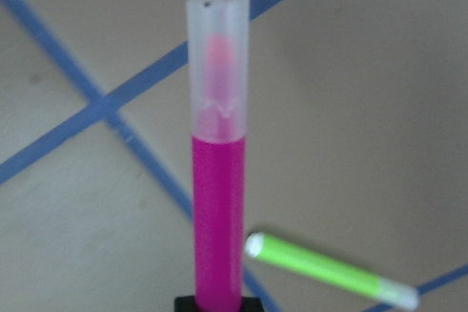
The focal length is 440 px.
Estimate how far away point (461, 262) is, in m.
0.307
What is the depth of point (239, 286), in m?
0.139
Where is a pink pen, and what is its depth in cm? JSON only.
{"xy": [217, 20], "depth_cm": 10.7}
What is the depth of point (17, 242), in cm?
28.3
